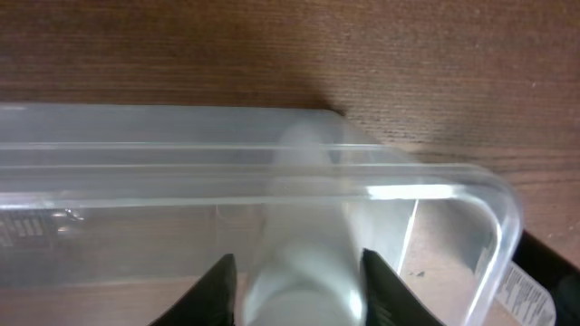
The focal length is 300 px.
Before approaching the small white bottle at pixel (304, 266), the arm must first move 5 millimeters to the right and 16 millimeters up.
The small white bottle at pixel (304, 266) lies at roughly 75 millimeters from the camera.
